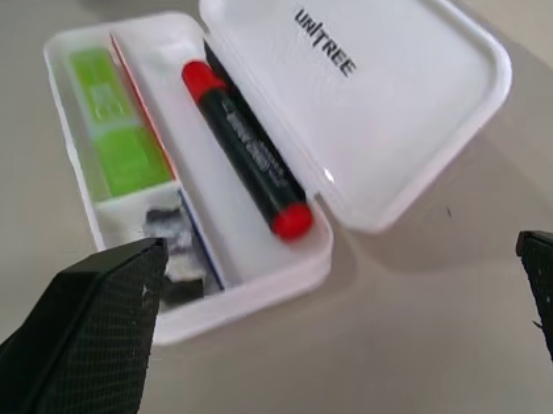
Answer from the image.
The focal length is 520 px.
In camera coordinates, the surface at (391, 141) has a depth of 208mm.
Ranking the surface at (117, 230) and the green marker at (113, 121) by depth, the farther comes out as the green marker at (113, 121).
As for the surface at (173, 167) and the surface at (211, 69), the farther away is the surface at (211, 69).
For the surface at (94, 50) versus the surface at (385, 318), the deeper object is the surface at (94, 50).
